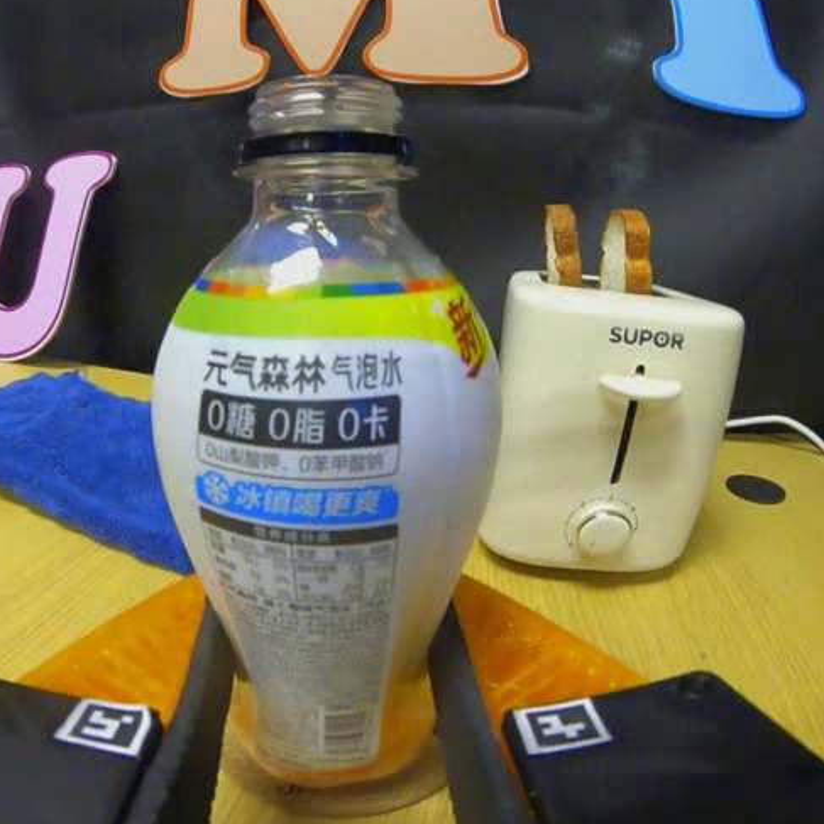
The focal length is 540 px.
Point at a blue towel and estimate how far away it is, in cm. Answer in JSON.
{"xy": [48, 439], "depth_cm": 32.3}
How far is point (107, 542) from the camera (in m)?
0.269
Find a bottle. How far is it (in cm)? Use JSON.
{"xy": [327, 433], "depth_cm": 7.0}
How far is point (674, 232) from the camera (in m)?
0.420
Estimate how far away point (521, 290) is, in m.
0.266
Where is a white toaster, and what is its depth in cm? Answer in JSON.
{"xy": [613, 357], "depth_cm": 22.8}
